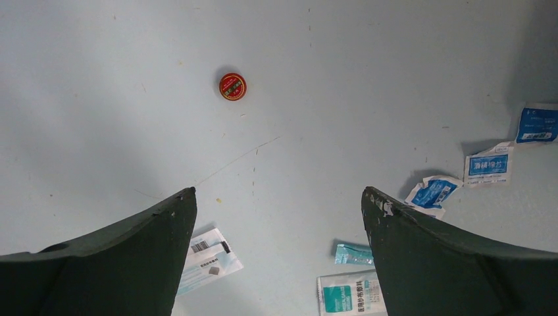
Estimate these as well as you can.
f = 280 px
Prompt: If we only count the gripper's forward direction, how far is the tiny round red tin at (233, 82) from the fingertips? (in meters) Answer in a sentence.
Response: The along-axis distance from the fingertips to the tiny round red tin at (233, 82) works out to 0.147 meters.

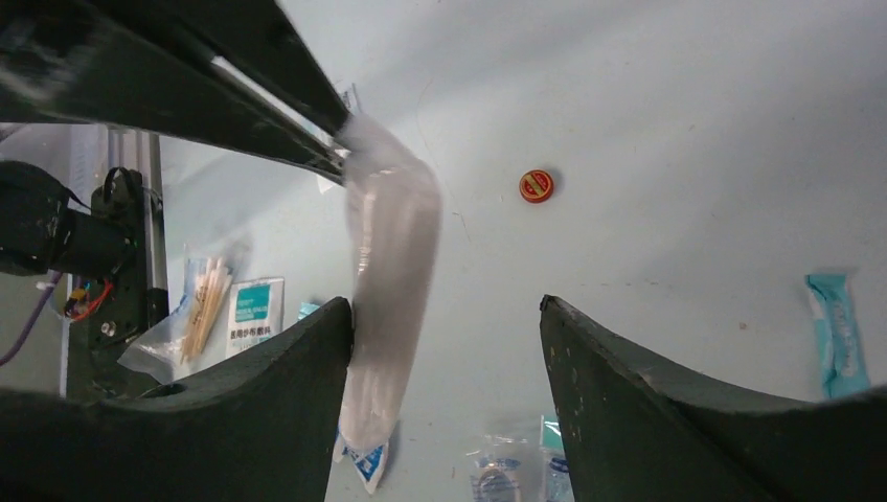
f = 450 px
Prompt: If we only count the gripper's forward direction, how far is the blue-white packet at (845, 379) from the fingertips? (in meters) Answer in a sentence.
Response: The along-axis distance from the fingertips to the blue-white packet at (845, 379) works out to 0.023 meters.

